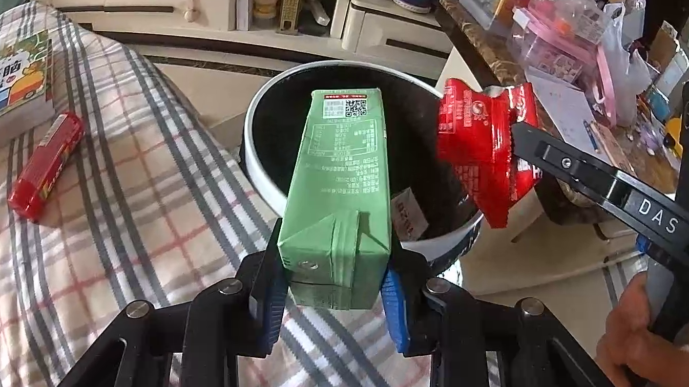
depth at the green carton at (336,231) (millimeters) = 89
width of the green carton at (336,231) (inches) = 1.3
